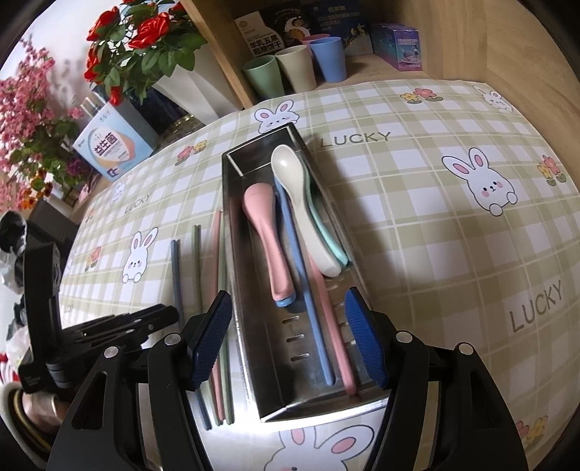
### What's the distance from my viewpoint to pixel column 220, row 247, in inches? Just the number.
9.4

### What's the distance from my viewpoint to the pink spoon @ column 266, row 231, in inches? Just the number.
8.1

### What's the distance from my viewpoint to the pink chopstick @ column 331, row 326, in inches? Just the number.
6.1

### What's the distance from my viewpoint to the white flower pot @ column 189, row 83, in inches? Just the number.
12.9

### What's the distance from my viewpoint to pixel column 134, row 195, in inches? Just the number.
16.0

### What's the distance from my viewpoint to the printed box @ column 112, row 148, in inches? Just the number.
20.0

